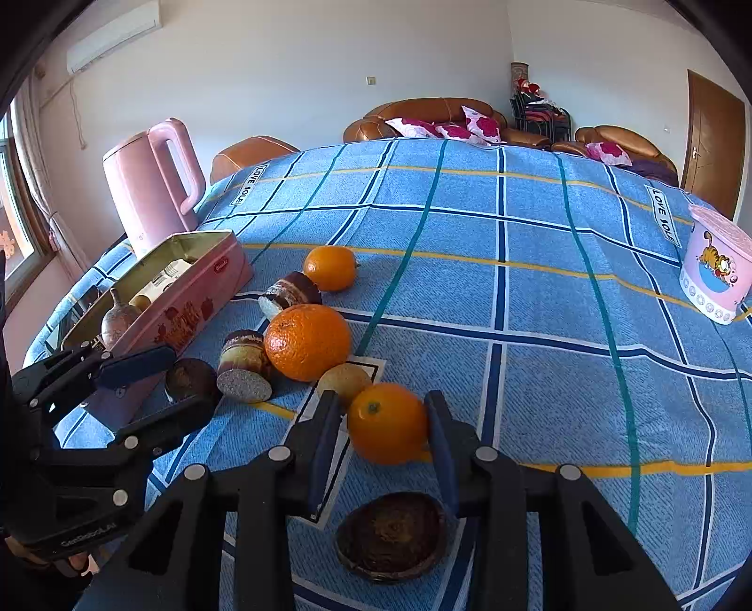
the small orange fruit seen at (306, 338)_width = 4 centimeters
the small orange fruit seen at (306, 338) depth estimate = 14 centimeters
